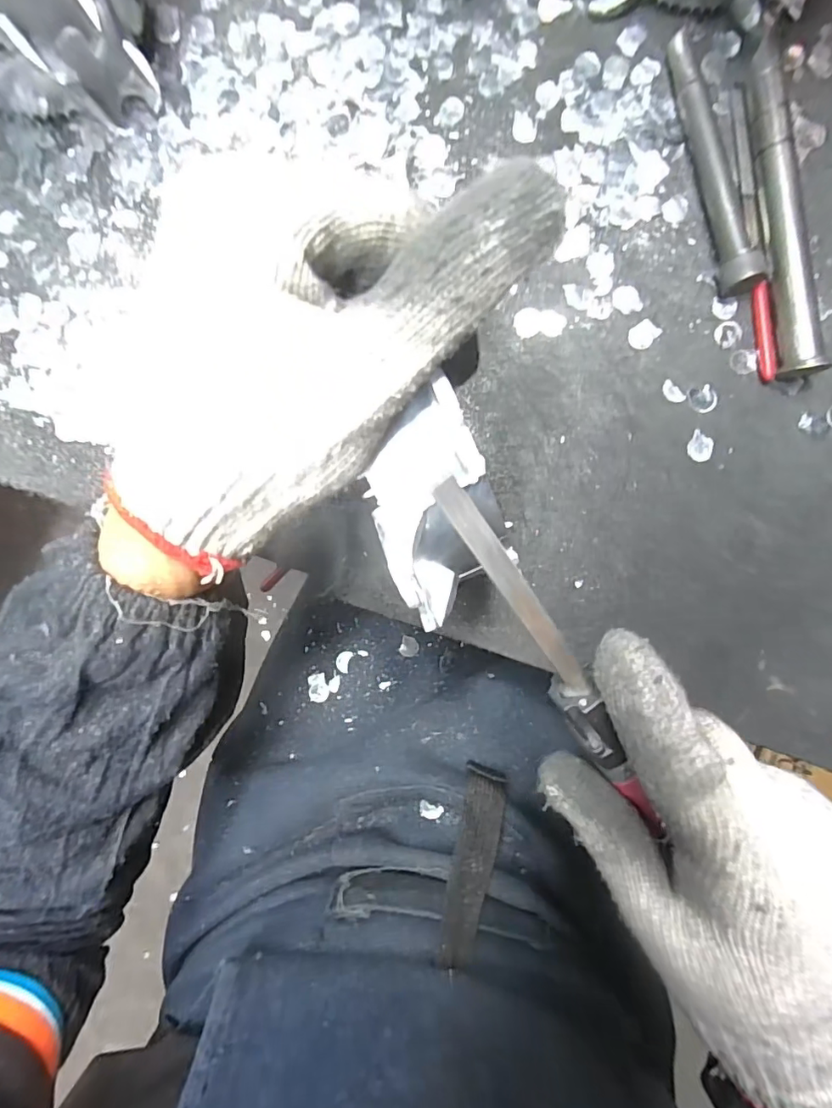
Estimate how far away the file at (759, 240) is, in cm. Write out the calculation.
Endpoints: (740, 90), (771, 384)
Real size ~ 17.4 cm
Size in the image = sqrt((771 - 740)**2 + (384 - 90)**2) = 296 px
Focal length ~ 520 px
Distance from the camera = focal length * real size / size in the image = 520 * 17.4 / 296 = 30.6 cm
